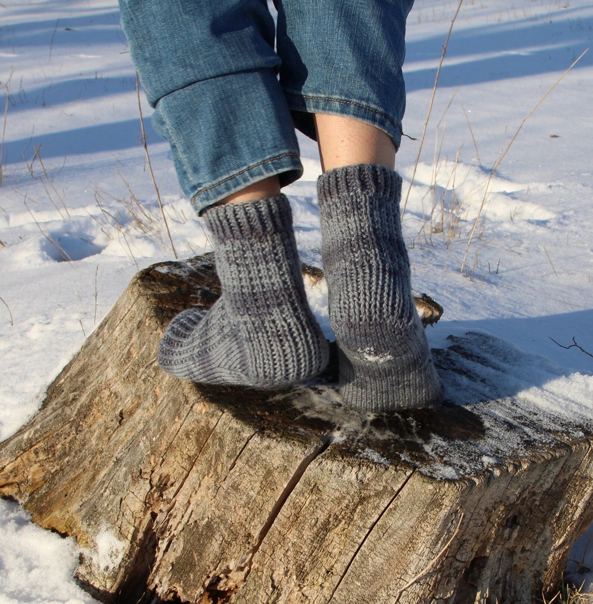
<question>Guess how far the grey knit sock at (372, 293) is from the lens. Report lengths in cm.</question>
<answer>84.5 centimeters</answer>
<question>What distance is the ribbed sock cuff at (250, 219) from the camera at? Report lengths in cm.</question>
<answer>83.5 centimeters</answer>
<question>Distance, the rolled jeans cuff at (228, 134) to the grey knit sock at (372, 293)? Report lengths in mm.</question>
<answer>197 millimeters</answer>
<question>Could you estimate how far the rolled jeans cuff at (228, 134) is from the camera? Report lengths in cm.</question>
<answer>81.6 centimeters</answer>
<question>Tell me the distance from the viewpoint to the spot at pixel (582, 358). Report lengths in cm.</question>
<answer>126.6 centimeters</answer>
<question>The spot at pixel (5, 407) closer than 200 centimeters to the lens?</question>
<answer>Yes</answer>
